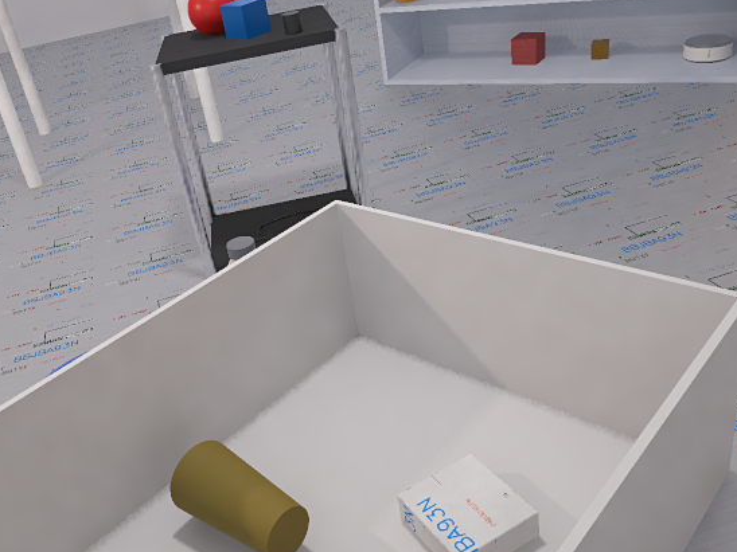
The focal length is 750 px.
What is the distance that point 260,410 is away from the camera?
0.770m

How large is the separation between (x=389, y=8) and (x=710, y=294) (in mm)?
1227

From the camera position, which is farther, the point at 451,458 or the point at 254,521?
the point at 451,458

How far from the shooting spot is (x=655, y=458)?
0.461 meters

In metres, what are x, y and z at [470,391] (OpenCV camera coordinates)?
(0.100, 0.115, 0.757)

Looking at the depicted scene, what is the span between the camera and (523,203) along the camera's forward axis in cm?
110.5

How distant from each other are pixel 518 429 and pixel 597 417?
0.070m

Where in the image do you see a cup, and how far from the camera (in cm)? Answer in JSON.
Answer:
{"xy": [238, 501], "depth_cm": 59.2}

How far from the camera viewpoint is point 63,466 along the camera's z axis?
60.2 centimetres

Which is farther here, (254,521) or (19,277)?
(19,277)

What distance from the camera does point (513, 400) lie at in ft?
2.421

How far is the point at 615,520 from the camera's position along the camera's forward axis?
42.8 cm

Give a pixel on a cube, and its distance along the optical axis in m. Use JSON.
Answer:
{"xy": [245, 18], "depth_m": 0.917}

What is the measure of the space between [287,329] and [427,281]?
15.2cm

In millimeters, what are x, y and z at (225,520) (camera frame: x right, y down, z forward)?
(-114, 195, 595)

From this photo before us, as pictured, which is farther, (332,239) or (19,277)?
(19,277)

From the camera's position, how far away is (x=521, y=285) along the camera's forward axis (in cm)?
67.7

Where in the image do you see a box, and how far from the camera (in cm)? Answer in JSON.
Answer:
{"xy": [468, 517], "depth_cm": 59.0}

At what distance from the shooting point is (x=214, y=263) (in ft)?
3.362

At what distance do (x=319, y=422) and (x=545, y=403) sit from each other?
21.8cm
